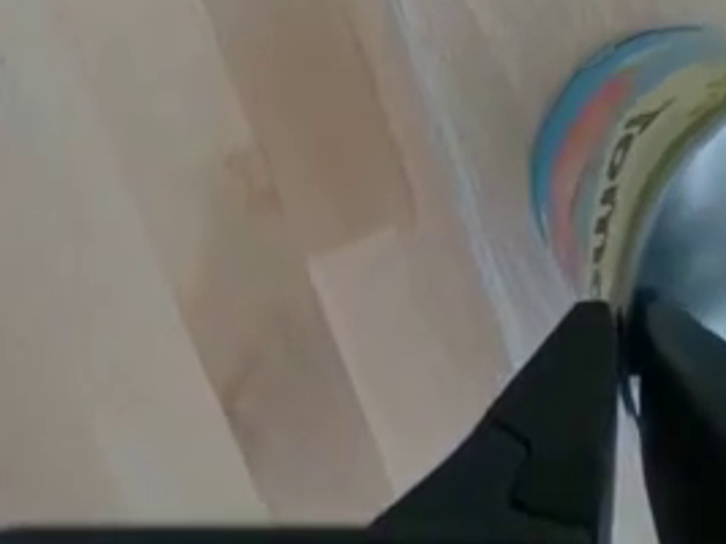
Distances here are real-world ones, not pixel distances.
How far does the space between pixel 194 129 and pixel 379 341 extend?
0.10 metres

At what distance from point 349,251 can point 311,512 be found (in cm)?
10.6

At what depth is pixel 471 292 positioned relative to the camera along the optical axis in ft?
1.16

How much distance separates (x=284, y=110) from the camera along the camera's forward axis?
0.33 meters

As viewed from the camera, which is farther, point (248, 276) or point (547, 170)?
point (248, 276)

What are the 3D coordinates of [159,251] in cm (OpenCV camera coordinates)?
(-7.1, -0.8, 33.6)

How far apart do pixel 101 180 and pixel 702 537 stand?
11.23 inches

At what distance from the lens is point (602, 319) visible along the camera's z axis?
0.329 ft

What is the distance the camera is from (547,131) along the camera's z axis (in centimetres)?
18.3

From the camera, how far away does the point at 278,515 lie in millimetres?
363

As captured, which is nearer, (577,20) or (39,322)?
(577,20)

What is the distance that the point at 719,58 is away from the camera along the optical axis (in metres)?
0.12

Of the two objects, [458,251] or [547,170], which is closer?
[547,170]

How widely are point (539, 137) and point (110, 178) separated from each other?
189 mm

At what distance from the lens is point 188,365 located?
34.7cm

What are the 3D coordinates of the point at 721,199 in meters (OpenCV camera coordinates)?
(0.048, -0.010, 0.112)

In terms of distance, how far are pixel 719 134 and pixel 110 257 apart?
0.26 metres

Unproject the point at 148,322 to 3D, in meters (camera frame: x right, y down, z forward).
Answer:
(-0.076, 0.017, 0.342)

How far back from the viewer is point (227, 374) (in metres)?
0.35

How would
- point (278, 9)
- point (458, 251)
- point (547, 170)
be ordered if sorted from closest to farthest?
point (547, 170), point (278, 9), point (458, 251)

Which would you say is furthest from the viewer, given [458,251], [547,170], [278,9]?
[458,251]

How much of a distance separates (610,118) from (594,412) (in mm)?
74

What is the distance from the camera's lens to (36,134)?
1.062 ft
